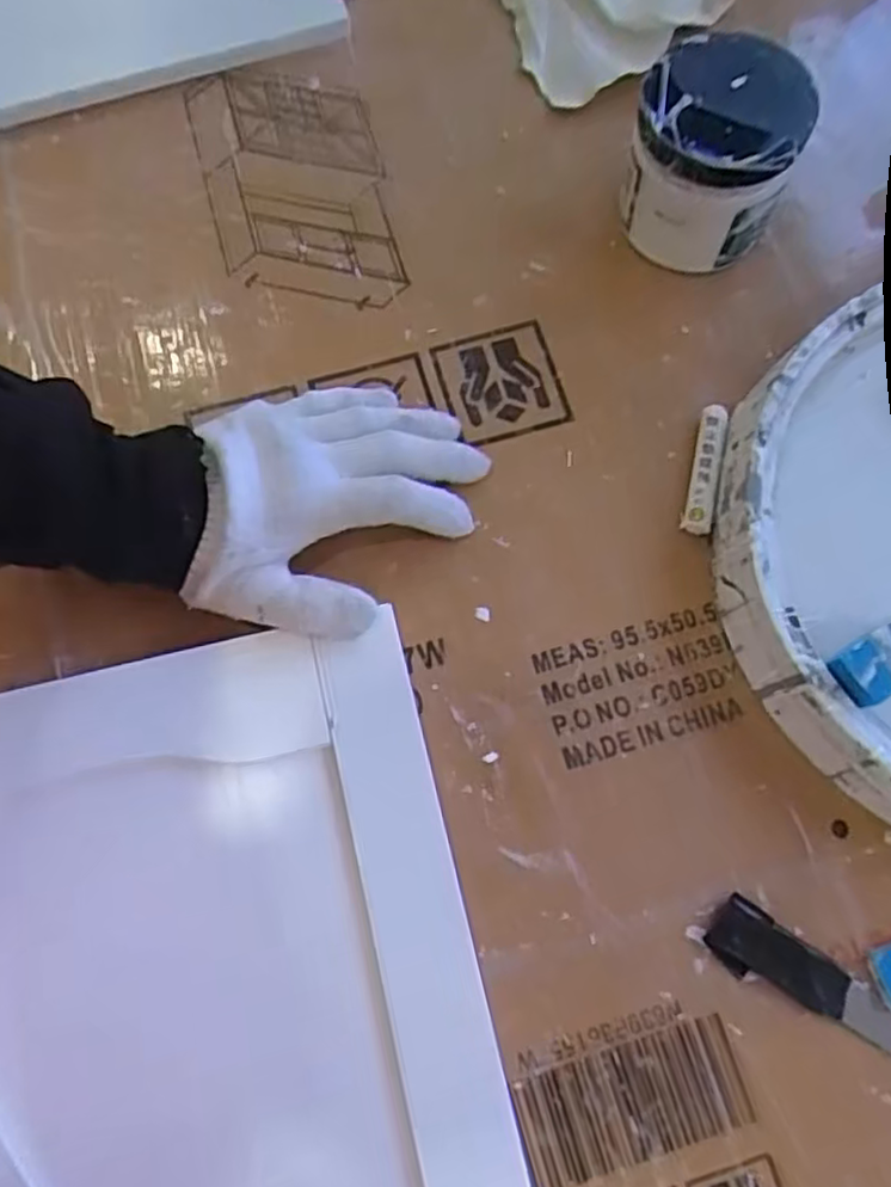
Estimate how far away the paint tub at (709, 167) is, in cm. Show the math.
Edge pixels: (704, 30), (704, 274)
Physical size ≈ 12.4 cm
Apparent size = 274 - 30 = 244 px
Focal length ≈ 810 px
Distance from the camera = focal length * physical size / apparent size = 810 * 12.4 / 244 = 41.2 cm
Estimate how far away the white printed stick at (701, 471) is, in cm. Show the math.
Edge pixels: (716, 404), (694, 535)
Physical size ≈ 6.6 cm
Apparent size = sqrt((716 - 694)^2 + (535 - 404)^2) = 133 px
Distance from the camera = focal length * physical size / apparent size = 810 * 6.6 / 133 = 40.2 cm
